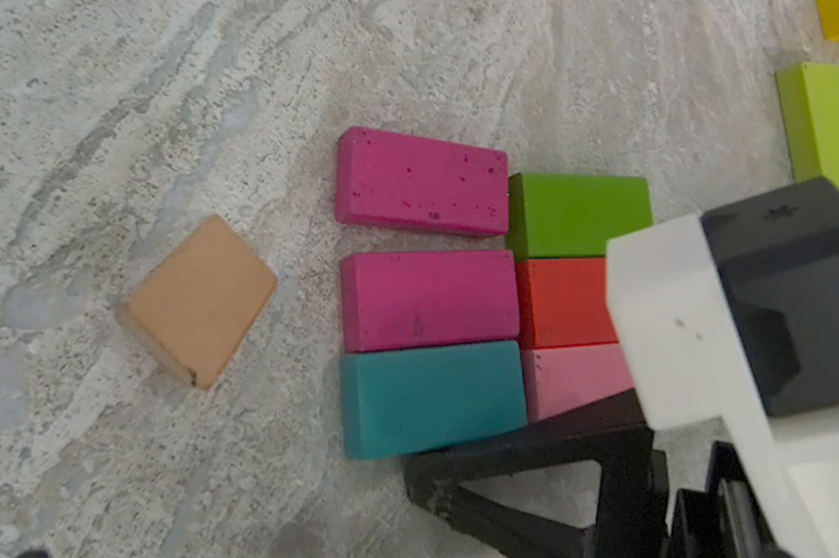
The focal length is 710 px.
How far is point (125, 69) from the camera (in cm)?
22.2
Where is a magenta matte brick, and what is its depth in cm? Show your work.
Location: (427, 301)
Endpoints: (341, 304), (517, 293)
Apparent size = √((517 − 341)² + (304 − 293)²) = 176 px
Actual size ≈ 6.2 cm
Depth = focal length × actual size ÷ apparent size = 710 × 6.2 ÷ 176 = 25.0 cm
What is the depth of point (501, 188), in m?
0.254
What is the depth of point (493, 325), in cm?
24.2
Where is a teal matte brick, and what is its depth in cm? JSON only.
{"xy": [427, 400], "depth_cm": 22.6}
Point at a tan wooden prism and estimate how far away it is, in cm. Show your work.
Location: (198, 301)
Endpoints: (162, 261), (242, 341)
Apparent size = √((242 − 162)² + (341 − 261)²) = 113 px
Actual size ≈ 2.9 cm
Depth = focal length × actual size ÷ apparent size = 710 × 2.9 ÷ 113 = 18.2 cm
